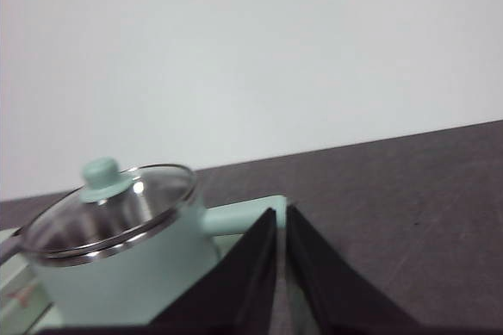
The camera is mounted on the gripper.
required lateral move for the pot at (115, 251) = left
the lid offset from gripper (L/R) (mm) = 139 to the left
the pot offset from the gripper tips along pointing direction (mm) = 142
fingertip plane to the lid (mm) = 185
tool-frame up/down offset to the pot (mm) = 126 down
